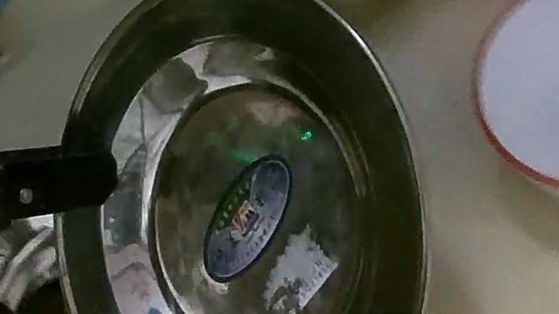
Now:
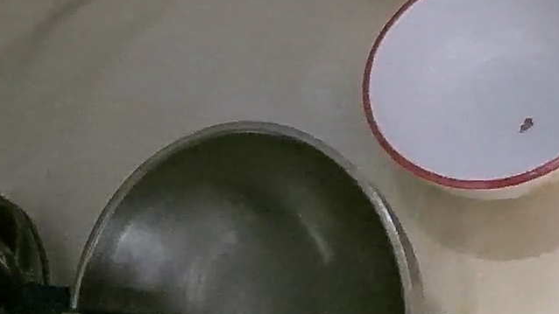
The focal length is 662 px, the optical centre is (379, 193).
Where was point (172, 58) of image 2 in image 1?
hidden
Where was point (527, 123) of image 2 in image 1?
out of view
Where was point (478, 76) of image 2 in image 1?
out of view
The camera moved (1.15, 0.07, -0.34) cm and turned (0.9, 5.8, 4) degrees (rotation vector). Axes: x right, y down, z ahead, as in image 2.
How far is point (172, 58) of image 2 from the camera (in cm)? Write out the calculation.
Same point in image 1: hidden, so can't triangulate
Depth by eye: about 30.7 cm
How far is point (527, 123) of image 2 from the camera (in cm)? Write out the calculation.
Same point in image 1: out of view, so can't triangulate
Depth by eye: about 21.8 cm
